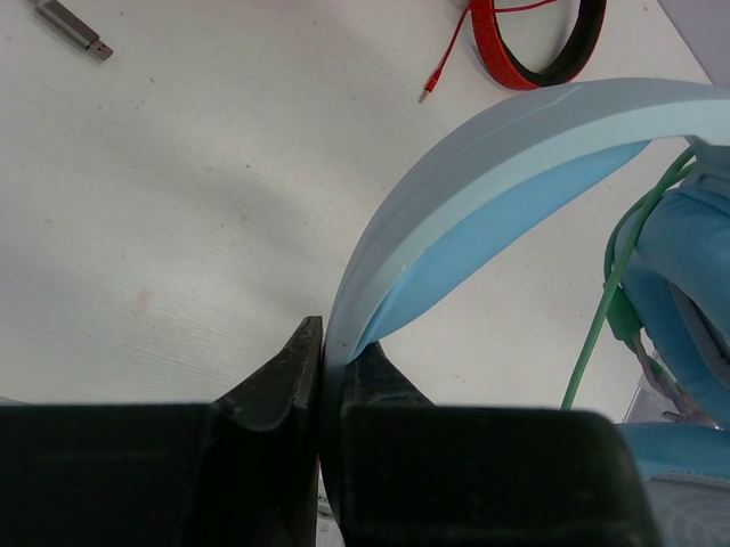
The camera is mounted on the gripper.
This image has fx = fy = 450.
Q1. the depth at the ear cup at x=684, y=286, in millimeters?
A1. Approximately 135 mm.

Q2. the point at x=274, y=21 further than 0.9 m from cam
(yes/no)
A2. No.

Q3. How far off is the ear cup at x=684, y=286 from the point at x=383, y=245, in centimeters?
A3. Approximately 10.1 cm.

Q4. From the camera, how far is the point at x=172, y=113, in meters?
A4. Approximately 0.350 m.

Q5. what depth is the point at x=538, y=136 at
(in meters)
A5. Approximately 0.088 m.

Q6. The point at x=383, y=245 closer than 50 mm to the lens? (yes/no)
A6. No.

